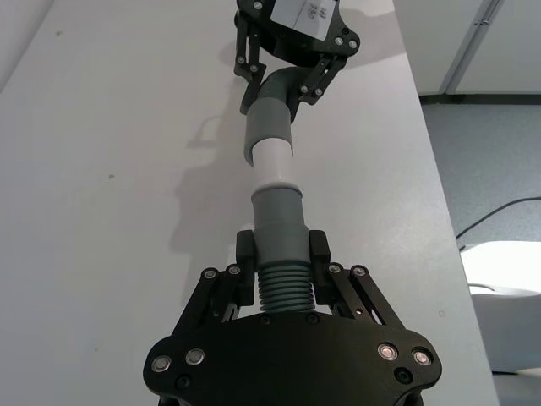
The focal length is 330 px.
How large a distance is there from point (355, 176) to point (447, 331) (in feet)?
0.520

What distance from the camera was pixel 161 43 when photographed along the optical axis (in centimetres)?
45.1

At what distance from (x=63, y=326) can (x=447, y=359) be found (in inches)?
11.23

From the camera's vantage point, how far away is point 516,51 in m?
1.233

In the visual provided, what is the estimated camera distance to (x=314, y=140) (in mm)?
360

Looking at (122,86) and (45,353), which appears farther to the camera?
(122,86)

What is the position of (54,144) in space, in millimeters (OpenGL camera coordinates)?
(-229, 64, -351)

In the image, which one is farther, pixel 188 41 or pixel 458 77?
pixel 458 77

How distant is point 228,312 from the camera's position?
14.3 centimetres

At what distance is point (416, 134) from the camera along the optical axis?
1.219 feet

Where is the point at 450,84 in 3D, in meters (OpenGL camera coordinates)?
(0.755, 0.499, -1.372)

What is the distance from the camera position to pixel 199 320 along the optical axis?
0.440 feet

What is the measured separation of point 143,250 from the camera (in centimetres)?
28.7

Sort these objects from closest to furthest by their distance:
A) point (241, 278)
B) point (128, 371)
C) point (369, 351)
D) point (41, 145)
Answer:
point (369, 351), point (241, 278), point (128, 371), point (41, 145)

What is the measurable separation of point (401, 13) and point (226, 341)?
1.293 meters

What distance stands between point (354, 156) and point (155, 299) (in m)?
0.237

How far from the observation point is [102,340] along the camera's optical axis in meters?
0.243

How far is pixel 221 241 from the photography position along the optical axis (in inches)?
11.53

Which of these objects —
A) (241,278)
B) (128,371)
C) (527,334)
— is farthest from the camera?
(527,334)

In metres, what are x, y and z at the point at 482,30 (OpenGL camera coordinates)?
(0.751, 0.612, -1.163)

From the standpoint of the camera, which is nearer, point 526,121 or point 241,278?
point 241,278

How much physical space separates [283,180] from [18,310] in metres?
0.234

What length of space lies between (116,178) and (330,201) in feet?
0.694
